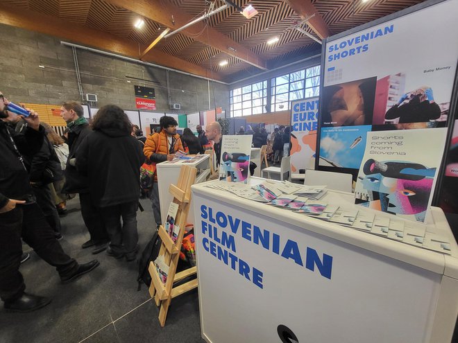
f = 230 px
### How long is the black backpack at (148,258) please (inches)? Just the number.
21.2

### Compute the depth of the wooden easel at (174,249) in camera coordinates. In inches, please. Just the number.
59.2

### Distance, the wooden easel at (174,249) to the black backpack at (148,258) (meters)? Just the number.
0.597

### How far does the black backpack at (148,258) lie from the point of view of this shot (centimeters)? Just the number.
194.4

